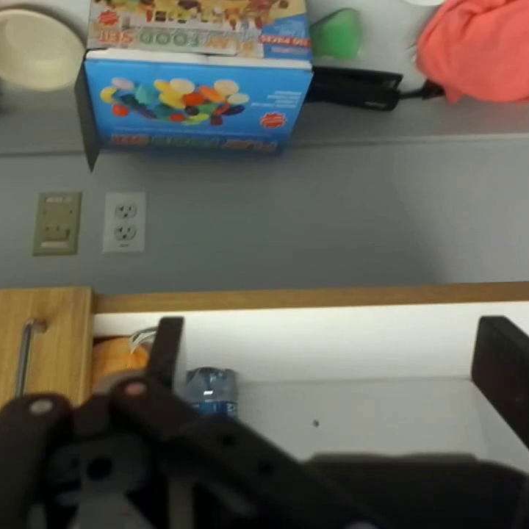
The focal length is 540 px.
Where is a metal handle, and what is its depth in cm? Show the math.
Location: (34, 325)
Endpoints: (15, 384), (37, 319)
Apparent size = sqrt((37 - 15)^2 + (384 - 319)^2) = 69 px
True size: about 5.1 cm
Distance from the camera = focal length * true size / apparent size = 540 * 5.1 / 69 = 39.9 cm
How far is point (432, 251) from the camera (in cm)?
83.6
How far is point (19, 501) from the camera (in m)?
0.08
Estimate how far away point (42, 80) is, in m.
0.86
